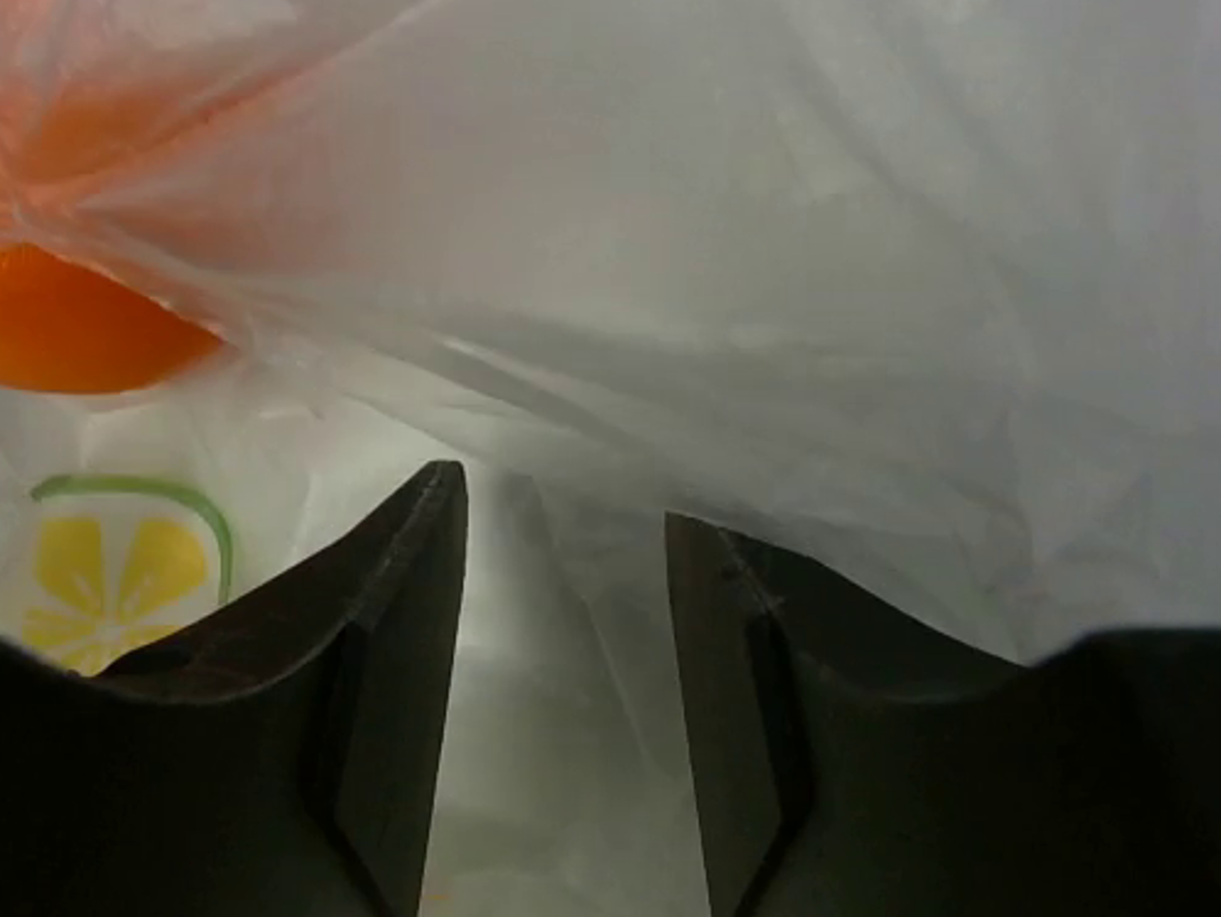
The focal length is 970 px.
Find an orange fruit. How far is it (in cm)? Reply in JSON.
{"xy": [13, 315], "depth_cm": 13.7}
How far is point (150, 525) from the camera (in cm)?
16.4
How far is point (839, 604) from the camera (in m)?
0.088
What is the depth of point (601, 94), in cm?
15.3
